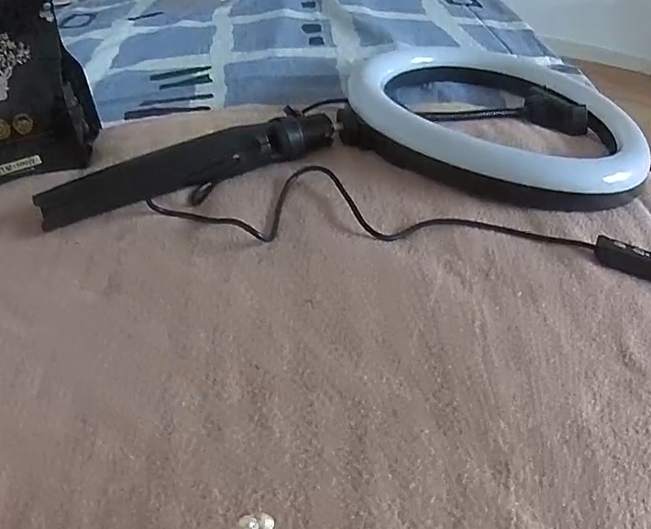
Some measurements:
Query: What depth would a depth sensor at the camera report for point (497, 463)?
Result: 9.0 inches.
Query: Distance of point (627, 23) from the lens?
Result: 54.9 inches.
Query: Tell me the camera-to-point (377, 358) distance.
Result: 10.7 inches.
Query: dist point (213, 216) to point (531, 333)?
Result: 8.0 inches.
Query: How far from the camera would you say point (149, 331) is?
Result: 11.2 inches.
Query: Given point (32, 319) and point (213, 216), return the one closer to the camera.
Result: Point (32, 319).
